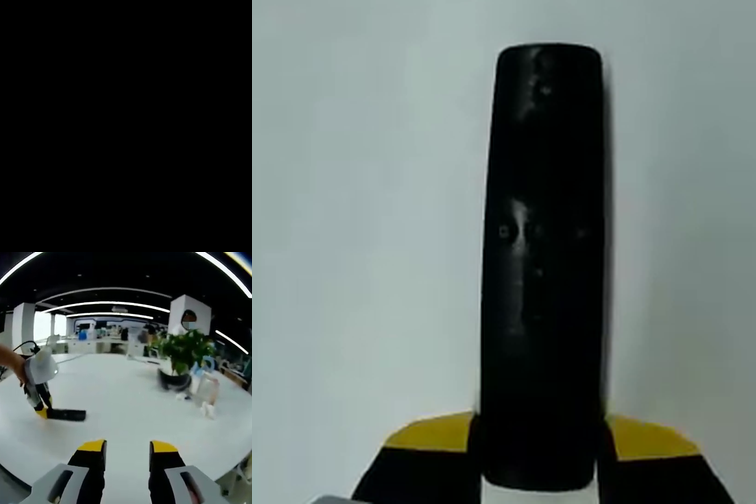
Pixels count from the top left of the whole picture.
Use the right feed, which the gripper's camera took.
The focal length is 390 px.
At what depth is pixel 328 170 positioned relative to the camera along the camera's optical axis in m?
0.14

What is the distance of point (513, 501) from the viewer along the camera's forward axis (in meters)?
0.12

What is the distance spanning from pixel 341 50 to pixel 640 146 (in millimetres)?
137

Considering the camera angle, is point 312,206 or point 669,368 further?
point 312,206

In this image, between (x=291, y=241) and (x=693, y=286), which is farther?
(x=291, y=241)

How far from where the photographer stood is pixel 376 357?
0.444 feet

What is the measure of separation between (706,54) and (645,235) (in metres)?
0.08

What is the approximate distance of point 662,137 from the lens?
0.12 m

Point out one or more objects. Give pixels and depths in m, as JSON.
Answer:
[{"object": "long black remote control", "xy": [541, 255], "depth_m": 0.108}, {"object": "white table", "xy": [267, 172], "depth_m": 0.151}]

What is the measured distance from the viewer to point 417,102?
0.460 feet

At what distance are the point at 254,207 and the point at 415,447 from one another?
13.0 centimetres

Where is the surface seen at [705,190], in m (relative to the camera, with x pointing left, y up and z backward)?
(-0.069, 0.020, -0.120)

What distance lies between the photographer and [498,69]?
0.12 meters

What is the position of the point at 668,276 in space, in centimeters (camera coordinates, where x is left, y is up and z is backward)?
(-5.4, -0.9, -12.1)

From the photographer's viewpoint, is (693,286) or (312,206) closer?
(693,286)

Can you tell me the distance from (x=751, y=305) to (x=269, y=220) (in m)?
0.19

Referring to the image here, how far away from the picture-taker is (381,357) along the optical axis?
5.32 inches

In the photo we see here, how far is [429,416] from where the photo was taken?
5.14 inches
